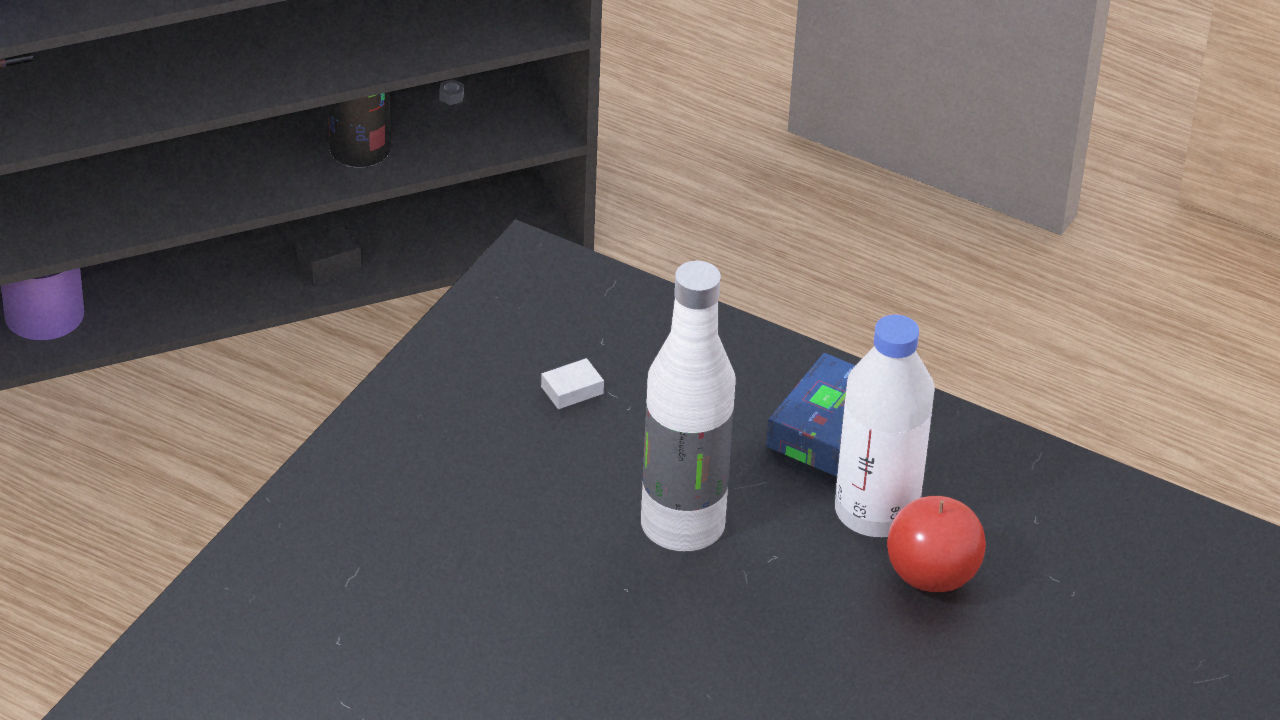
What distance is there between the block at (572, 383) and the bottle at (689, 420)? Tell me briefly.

Estimated: 0.7 feet.

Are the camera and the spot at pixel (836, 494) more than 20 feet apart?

No.

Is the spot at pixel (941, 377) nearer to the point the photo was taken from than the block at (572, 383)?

No.

